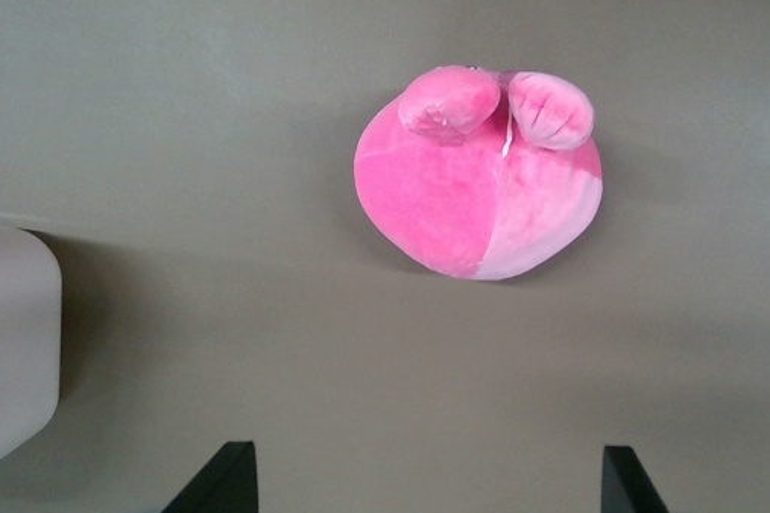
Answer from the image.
what sideways move puts the gripper in line with the box at pixel (15, 336), in cm?

left: 34.2

Across and up/down, how far is the toy at pixel (480, 178) from where the TCP is pointing, in cm?

right: 1.7 / up: 7.8

Forward gap along the approach axis between gripper tips and the toy at pixel (480, 178), in cm? Leave out the unit.

21.8

How far is the box at pixel (15, 336) in front of your fingers, counting only the gripper's forward direction, in cm? Leave out the unit.

28.7

